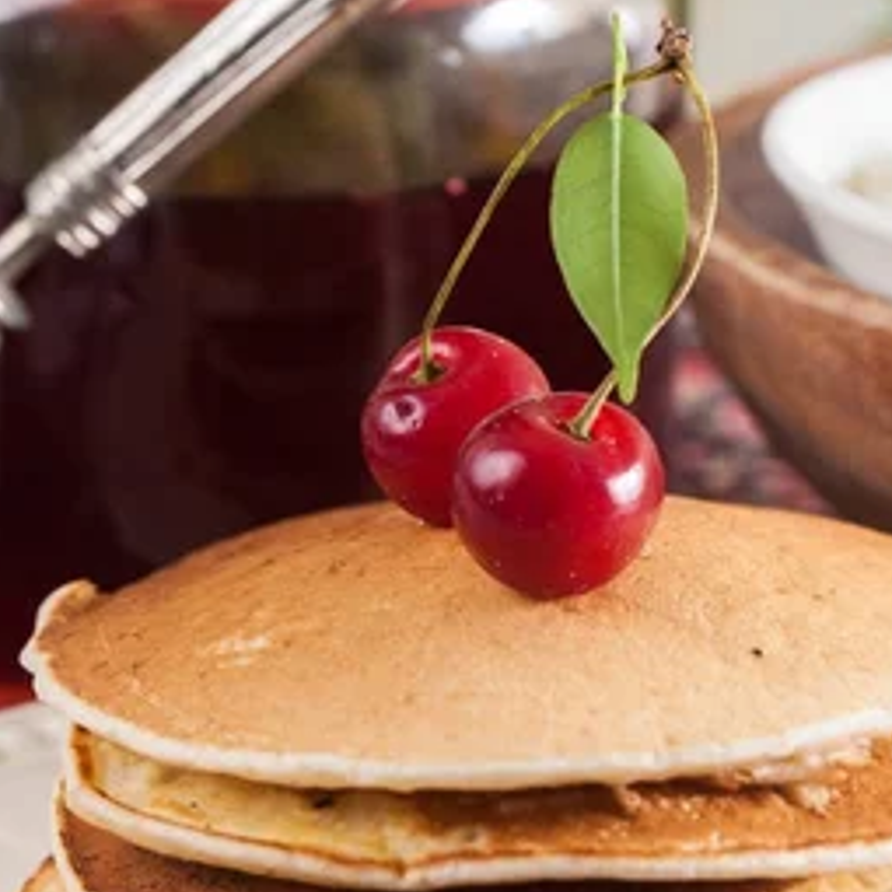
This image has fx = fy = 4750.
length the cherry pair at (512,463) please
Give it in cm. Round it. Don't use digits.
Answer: three centimetres
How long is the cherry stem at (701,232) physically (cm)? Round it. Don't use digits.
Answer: four centimetres
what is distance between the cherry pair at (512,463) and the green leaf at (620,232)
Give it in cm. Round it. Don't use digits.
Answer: three centimetres
